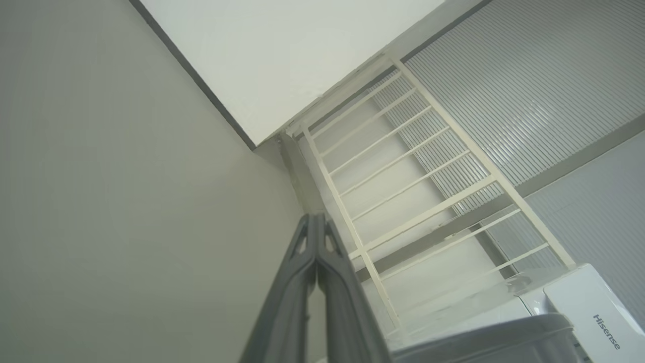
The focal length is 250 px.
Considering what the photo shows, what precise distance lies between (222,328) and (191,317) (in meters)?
0.094

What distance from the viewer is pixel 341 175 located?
1.327 meters

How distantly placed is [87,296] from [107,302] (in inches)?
1.43

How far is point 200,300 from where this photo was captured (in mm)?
613

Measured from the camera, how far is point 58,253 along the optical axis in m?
0.422

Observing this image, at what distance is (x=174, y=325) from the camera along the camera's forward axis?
1.747ft

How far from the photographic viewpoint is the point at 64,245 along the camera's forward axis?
0.427 meters

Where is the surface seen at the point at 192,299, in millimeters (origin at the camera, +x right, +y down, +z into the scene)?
(-328, 308, 599)

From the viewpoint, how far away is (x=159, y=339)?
494 mm

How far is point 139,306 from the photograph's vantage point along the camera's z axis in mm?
498

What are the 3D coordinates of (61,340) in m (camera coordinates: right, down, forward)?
(-0.435, 0.272, 0.369)

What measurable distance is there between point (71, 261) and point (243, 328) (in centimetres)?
43.2

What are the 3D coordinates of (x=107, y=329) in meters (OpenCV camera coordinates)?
(-0.406, 0.288, 0.432)

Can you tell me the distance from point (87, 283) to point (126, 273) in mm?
71

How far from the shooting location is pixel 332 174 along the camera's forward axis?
134.2 centimetres

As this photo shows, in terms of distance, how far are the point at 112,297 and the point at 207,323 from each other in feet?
0.740

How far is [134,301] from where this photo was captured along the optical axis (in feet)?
1.623
